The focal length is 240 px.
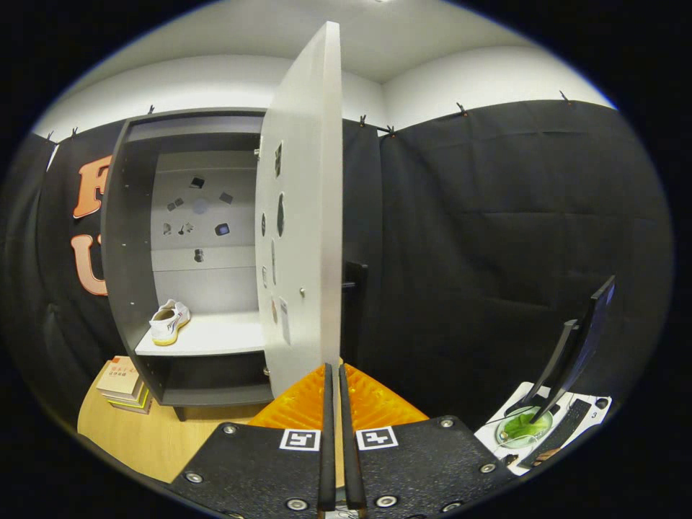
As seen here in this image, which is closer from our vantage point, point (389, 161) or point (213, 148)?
point (213, 148)

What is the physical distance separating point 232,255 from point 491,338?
96.2 centimetres

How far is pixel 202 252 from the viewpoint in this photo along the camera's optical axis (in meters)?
0.62

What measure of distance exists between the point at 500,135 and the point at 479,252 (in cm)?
53.8

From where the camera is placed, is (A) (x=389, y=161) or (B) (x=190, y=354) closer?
(B) (x=190, y=354)

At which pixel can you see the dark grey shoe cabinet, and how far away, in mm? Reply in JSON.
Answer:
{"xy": [128, 238], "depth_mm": 369}

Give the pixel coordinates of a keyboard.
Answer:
[557,432]

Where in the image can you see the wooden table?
[150,432]

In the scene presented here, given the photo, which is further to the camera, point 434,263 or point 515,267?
point 434,263

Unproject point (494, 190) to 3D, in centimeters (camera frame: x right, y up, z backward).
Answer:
(54.2, 28.9, -69.9)

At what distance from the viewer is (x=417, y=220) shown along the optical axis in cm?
102.0

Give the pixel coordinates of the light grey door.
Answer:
(301, 216)

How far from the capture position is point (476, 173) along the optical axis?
0.75 meters

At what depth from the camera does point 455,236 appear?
0.86 m

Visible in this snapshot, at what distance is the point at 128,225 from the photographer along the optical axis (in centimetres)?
36.6

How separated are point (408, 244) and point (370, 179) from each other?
0.42 metres

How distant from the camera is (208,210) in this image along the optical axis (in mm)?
631

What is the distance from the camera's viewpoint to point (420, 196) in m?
1.00

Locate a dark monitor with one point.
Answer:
(579, 339)

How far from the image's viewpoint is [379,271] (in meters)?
1.17

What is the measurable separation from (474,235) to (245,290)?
2.741ft

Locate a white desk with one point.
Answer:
(592, 412)

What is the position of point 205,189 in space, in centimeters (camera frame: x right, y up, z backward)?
(-43.7, 26.1, -61.9)
